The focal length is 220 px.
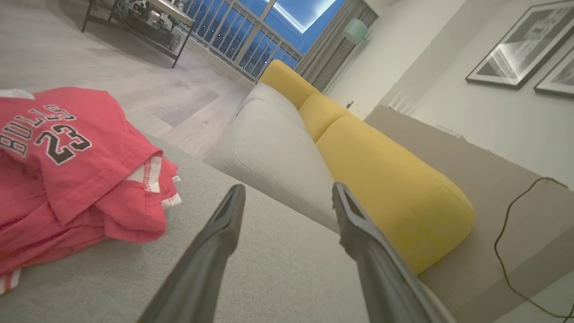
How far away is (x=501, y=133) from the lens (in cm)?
116.1

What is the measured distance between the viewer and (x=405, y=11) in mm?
2487

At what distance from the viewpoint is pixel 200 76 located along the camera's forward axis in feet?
7.772

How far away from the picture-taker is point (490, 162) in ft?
2.871

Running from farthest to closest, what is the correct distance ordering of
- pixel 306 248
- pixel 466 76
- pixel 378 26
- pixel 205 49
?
1. pixel 205 49
2. pixel 378 26
3. pixel 466 76
4. pixel 306 248

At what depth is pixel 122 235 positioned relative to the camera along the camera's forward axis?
201 millimetres

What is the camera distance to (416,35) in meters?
1.964

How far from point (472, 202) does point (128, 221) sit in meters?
1.102

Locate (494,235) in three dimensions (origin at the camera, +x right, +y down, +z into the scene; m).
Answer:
(0.723, 0.225, 0.737)

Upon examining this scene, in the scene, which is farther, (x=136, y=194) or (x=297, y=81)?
(x=297, y=81)

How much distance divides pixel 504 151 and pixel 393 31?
2059mm

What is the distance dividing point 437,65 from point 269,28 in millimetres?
2615

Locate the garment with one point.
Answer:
(67,166)

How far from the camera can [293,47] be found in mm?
3553

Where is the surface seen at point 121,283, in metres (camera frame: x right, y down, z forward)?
(-0.154, 0.104, 0.196)

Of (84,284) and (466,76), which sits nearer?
(84,284)

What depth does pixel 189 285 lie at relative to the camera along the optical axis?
6.1cm

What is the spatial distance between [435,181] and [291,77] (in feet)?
7.705
